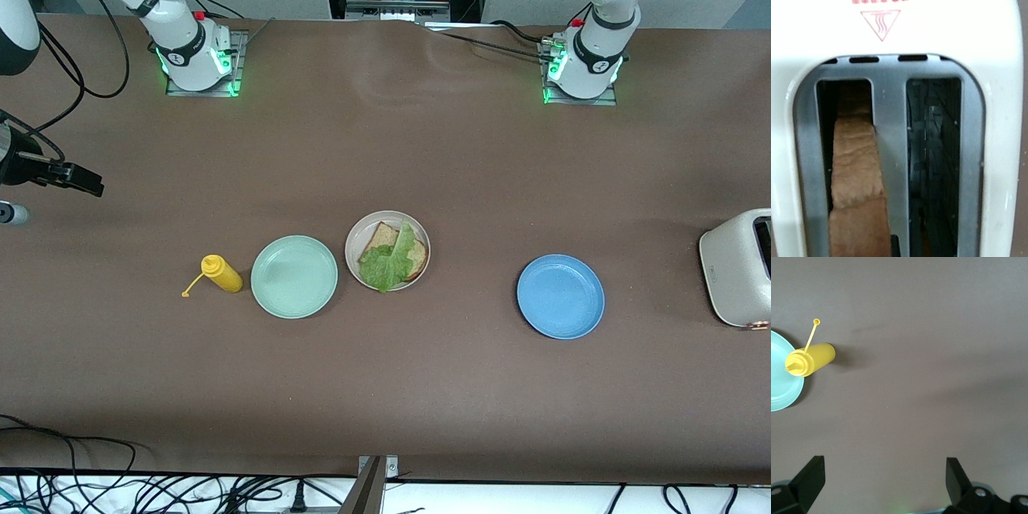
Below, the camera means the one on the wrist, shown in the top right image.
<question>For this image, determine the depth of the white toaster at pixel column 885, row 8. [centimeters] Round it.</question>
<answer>About 15 cm from the camera.</answer>
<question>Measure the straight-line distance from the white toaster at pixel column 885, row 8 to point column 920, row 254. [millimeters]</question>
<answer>Somewhere around 129 mm.</answer>
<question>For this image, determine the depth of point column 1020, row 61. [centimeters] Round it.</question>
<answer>Its depth is about 15 cm.</answer>
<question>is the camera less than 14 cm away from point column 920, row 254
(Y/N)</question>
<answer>N</answer>
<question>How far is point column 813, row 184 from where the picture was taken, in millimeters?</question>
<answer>171 mm.</answer>
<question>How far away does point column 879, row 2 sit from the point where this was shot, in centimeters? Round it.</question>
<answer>Roughly 15 cm.</answer>
